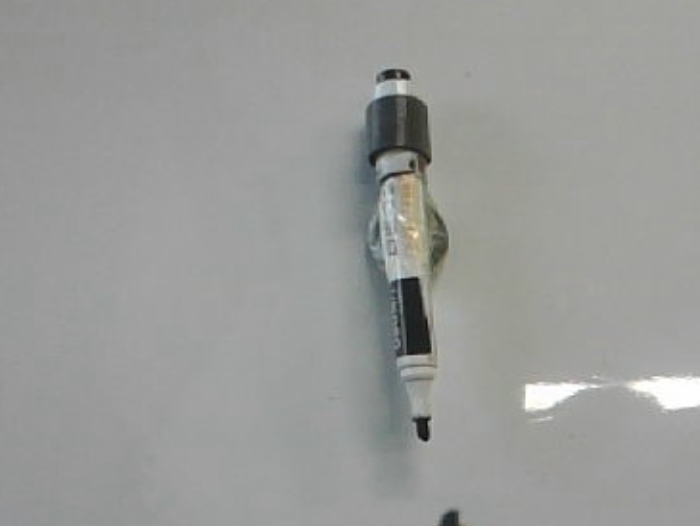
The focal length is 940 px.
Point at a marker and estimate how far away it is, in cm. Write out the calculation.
Location: (409, 240)
Endpoints: (381, 74), (432, 383)
Apparent size = √((432 - 381)² + (383 - 74)²) = 313 px
Real size ≈ 11.6 cm
Distance = focal length × real size / apparent size = 940 × 11.6 / 313 = 34.8 cm
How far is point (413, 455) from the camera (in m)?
0.358
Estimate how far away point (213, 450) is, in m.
0.361
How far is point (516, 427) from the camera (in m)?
0.358
